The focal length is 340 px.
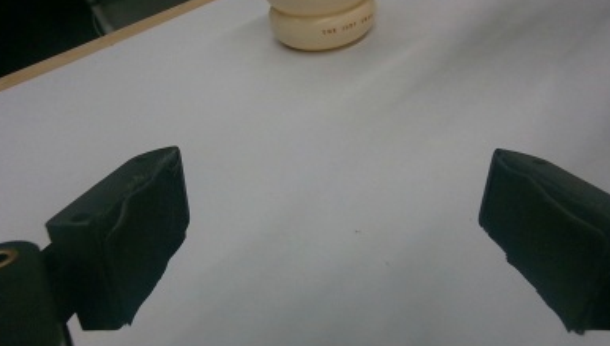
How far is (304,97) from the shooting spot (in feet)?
0.908

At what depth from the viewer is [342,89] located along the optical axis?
0.277 metres

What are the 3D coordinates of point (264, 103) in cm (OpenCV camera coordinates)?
(-3.2, -5.6, 27.9)

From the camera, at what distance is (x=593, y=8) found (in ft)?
1.014

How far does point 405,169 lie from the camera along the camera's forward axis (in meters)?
0.210

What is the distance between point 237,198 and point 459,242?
128 mm

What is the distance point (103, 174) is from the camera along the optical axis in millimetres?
246

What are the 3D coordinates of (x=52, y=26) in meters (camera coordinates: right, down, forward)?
(-1.123, -0.655, 1.550)

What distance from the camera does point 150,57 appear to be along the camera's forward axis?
14.53 inches

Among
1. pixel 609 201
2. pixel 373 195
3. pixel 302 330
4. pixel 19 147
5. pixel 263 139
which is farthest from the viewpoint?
pixel 19 147

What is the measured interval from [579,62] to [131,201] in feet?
1.056

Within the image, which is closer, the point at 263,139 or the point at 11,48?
the point at 263,139

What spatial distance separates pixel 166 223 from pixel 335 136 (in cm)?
16.9

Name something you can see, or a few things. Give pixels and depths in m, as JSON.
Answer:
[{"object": "holder", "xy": [320, 19], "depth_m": 0.297}]

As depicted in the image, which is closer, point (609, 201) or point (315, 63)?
point (609, 201)

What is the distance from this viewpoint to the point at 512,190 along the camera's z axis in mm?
81

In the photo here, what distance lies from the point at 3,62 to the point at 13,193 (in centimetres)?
188.4

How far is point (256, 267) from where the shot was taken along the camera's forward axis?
0.585 feet
